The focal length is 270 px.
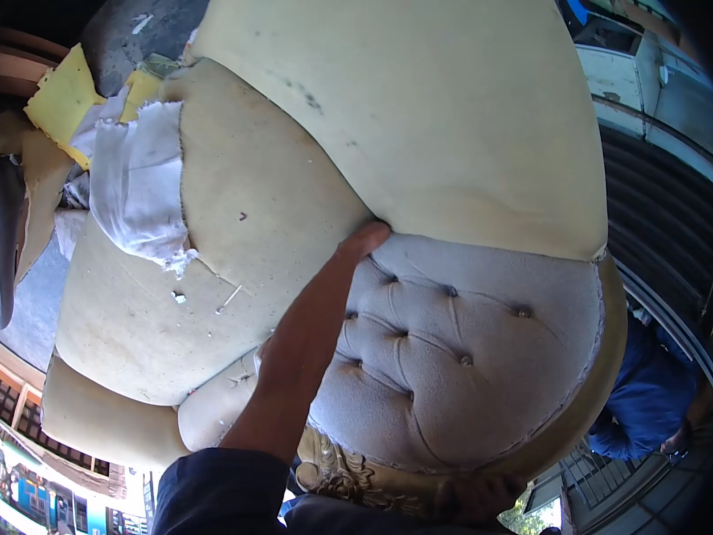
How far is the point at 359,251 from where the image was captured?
433mm

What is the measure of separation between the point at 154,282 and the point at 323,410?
0.384 metres

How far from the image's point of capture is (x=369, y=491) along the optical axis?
1.085 feet

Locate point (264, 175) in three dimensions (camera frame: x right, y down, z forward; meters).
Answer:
(-0.138, -0.141, 0.386)

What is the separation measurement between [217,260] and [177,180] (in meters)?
0.152

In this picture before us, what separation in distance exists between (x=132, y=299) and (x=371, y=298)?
1.553 feet

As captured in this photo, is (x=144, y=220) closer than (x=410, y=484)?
No

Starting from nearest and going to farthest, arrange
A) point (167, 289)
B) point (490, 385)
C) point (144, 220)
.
point (490, 385) < point (144, 220) < point (167, 289)

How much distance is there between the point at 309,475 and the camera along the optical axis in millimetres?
405

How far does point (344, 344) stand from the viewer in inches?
19.02

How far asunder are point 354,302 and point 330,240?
13.5 centimetres

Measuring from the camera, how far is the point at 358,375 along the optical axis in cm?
42.8

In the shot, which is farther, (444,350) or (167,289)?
(167,289)

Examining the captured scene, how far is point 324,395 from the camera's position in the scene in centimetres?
43.2

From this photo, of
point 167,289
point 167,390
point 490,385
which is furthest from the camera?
point 167,390

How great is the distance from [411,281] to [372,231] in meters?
0.107

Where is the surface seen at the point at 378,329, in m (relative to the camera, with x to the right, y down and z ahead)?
(0.038, 0.106, 0.458)

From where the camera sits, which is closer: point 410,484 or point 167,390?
point 410,484

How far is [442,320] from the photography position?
38.5 cm

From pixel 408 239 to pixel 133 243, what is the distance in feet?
1.535

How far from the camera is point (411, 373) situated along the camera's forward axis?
368 mm

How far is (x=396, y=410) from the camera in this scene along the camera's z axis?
0.353m

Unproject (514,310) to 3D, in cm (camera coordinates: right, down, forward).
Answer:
(21.7, 5.6, 32.6)
